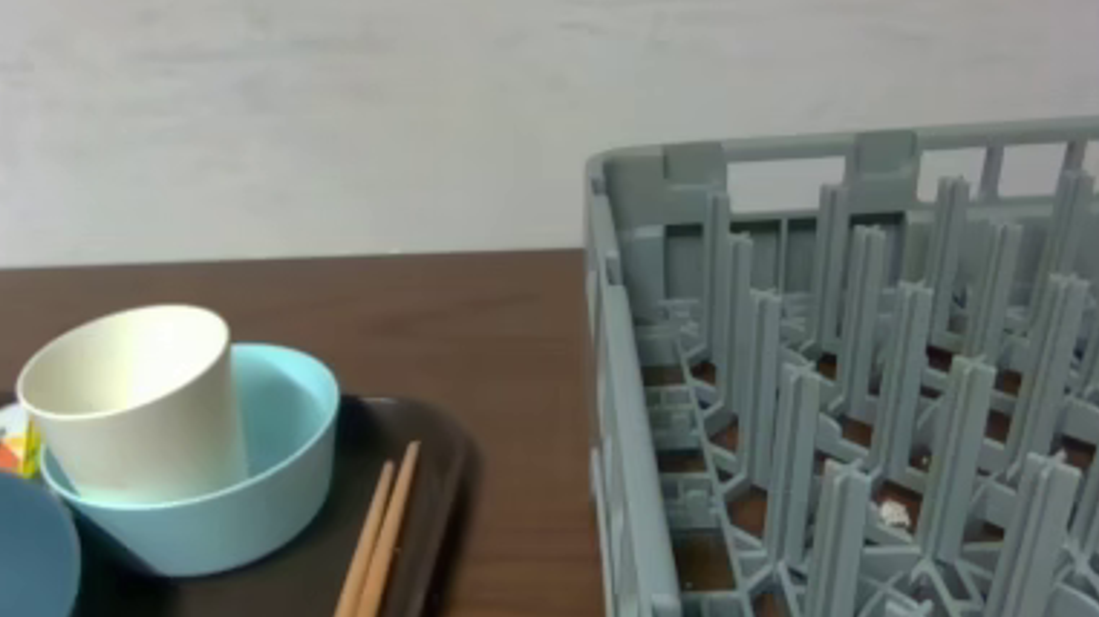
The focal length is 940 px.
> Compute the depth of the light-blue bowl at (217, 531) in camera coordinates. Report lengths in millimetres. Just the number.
347
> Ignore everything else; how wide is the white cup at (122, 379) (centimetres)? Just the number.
6.6
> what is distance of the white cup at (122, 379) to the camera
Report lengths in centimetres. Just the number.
36.1
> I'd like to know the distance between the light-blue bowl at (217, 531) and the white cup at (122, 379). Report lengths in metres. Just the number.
0.071
